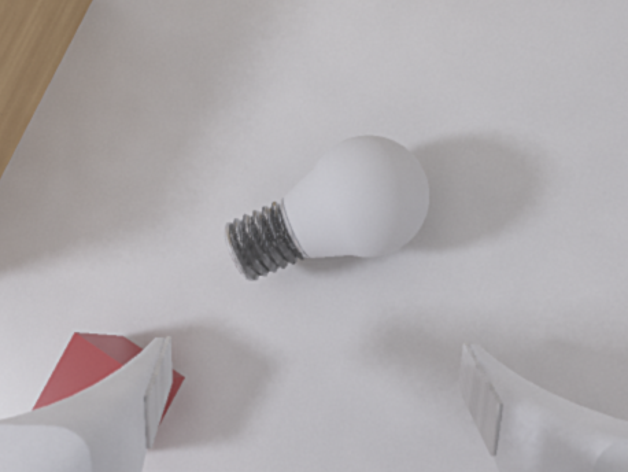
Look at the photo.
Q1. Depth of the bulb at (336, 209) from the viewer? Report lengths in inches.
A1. 5.9 in.

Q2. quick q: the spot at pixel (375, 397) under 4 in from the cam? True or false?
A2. False.

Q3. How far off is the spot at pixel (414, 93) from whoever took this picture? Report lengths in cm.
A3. 17.8 cm.

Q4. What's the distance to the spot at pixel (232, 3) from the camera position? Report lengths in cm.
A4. 19.9 cm.

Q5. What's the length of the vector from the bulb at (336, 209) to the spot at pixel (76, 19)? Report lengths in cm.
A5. 12.1 cm.

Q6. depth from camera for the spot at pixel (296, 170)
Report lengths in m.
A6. 0.183 m.

